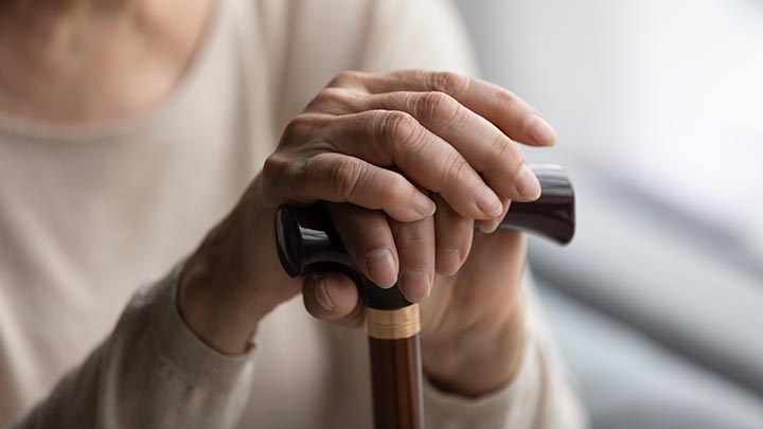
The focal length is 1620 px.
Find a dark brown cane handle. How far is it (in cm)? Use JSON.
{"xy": [331, 253], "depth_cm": 68.8}
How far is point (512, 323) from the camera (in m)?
0.834
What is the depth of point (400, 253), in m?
0.681
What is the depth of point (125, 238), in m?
1.016
